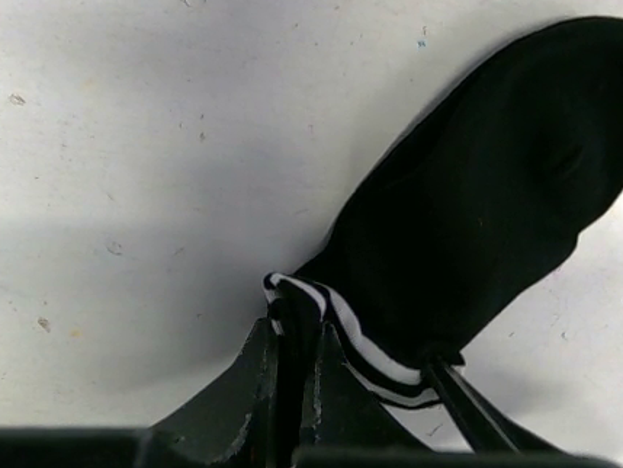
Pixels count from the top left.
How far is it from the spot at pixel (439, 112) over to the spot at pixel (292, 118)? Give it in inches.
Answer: 1.5 inches
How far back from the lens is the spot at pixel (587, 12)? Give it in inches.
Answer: 5.7 inches
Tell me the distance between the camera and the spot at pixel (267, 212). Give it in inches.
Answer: 5.4 inches
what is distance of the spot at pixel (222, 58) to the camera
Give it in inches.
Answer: 4.6 inches
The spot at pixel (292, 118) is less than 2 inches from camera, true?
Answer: nope
